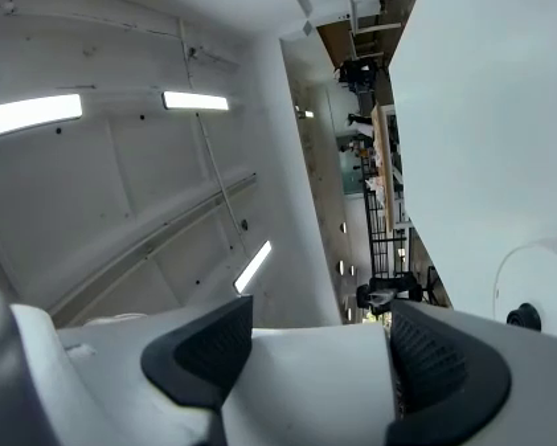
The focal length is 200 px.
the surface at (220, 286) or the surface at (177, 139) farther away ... the surface at (220, 286)
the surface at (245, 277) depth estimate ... 9 ft
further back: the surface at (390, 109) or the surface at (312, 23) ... the surface at (312, 23)
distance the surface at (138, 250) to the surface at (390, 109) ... 9 ft
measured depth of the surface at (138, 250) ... 7 ft
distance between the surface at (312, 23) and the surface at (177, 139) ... 10 ft
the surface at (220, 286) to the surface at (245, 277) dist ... 3 ft
